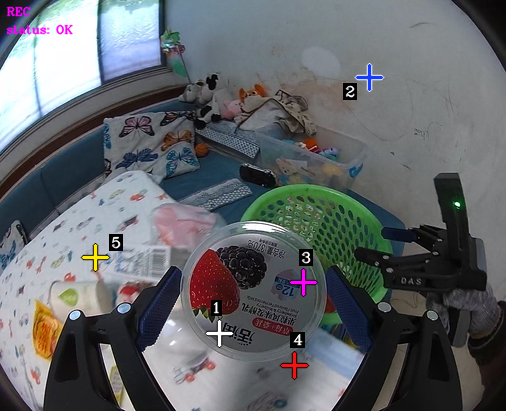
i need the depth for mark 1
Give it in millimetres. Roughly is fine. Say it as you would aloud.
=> Ninety-eight millimetres
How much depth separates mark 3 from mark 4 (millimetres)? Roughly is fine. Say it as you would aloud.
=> Sixty-one millimetres
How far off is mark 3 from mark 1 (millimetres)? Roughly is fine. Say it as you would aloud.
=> Fifty-seven millimetres
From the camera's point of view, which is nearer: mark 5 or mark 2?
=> Mark 5
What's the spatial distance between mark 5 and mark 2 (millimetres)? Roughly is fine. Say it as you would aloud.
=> One thousand twenty-eight millimetres
